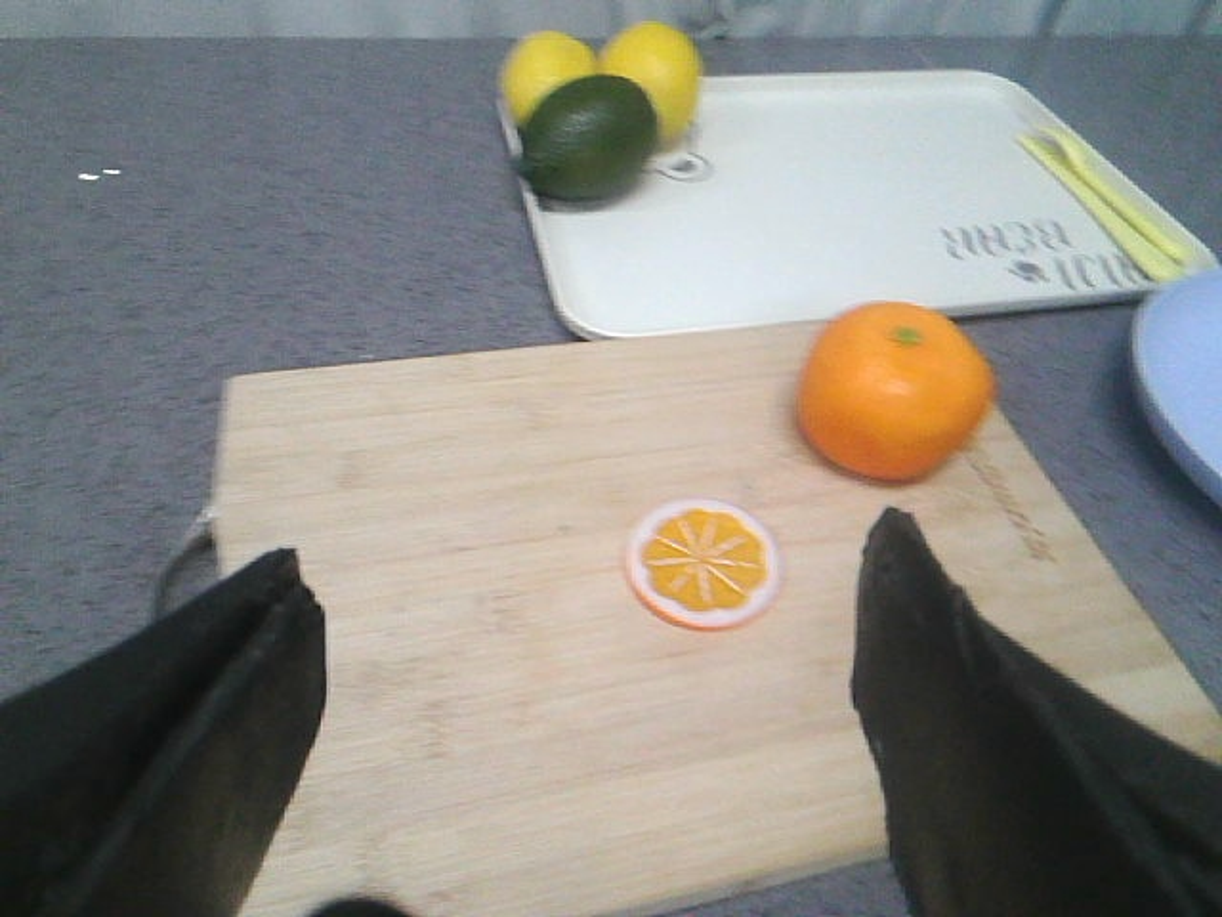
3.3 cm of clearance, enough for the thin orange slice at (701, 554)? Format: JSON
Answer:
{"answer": false}
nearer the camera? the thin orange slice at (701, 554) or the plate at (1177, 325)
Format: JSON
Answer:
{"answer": "thin orange slice"}
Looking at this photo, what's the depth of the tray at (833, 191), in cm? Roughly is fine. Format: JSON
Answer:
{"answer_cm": 57}
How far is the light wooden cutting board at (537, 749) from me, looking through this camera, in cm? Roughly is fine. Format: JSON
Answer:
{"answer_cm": 29}
